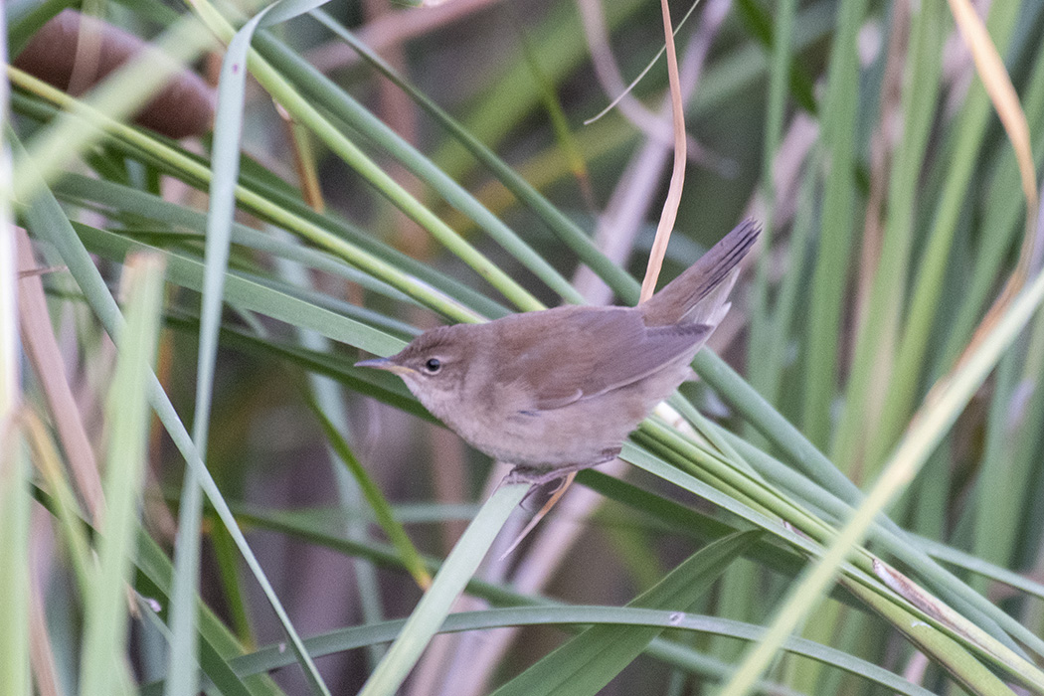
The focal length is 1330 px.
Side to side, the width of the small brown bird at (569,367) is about 4.8 cm.
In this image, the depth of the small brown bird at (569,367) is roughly 40.9 cm.
